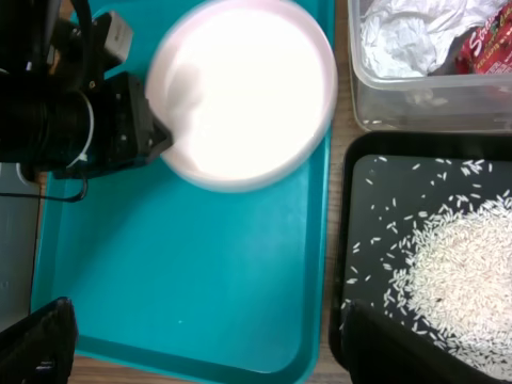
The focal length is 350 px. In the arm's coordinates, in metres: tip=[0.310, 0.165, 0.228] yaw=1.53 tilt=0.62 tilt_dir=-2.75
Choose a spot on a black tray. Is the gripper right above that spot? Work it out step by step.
Black tray: pixel (468, 147)
Where the gripper would land: (282, 260)
Offset right in the image ≈ 0.150 m
Offset up in the image ≈ 0.093 m
Image right, in the arm's axes = (cos(yaw), sin(yaw)) = (cos(1.53), sin(1.53)) = (0.041, 0.999)
Image up, in the arm's axes = (-sin(yaw), cos(yaw)) = (-0.999, 0.041)
Move = offset right × image right + offset up × image up = 0.150 × (0.041, 0.999) + 0.093 × (-0.999, 0.041) = (-0.087, 0.154) m
Goal = tip + move = (0.310, 0.165) + (-0.087, 0.154) = (0.223, 0.319) m
Distance to move = √((-0.087)² + 0.154²) = 0.177 m
Lined up (within 0.02 m)? 0.177 ≥ 0.02, so no
